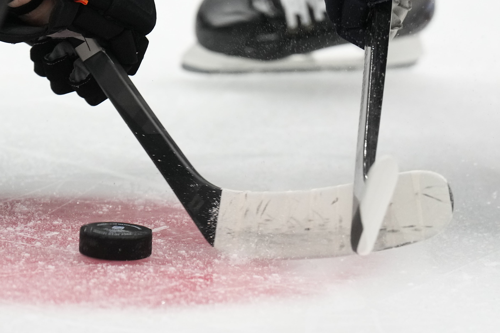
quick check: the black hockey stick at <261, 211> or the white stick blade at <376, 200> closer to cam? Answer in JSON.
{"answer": "white stick blade"}
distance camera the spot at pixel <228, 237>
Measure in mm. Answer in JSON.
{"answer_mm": 952}
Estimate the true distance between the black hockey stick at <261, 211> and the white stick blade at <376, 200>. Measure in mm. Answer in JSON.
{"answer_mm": 176}
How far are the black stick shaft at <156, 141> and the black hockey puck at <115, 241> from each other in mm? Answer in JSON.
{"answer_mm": 136}
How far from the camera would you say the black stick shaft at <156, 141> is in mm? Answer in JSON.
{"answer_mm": 978}
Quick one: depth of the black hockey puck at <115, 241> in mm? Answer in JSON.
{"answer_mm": 904}
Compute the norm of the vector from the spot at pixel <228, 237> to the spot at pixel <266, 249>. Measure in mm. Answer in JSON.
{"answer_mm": 46}
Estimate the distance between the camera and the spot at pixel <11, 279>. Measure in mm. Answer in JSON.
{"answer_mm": 857}
